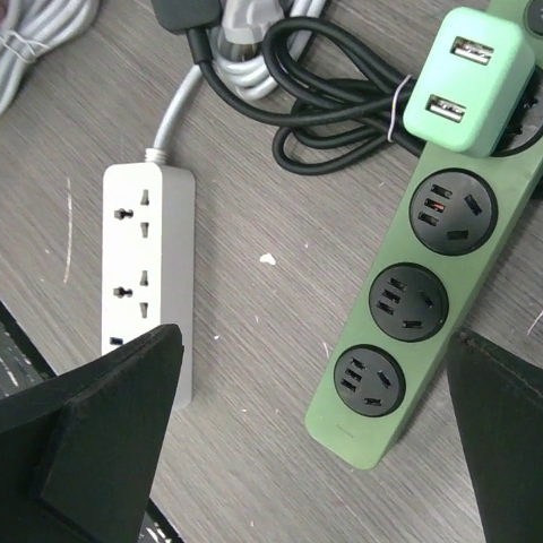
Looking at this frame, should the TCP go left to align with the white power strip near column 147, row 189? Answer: Yes.
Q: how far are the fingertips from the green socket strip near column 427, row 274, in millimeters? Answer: The gap is 82 millimeters.
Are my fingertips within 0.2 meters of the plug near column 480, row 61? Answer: Yes.
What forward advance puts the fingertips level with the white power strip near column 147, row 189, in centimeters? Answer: 14.9 centimeters or so.
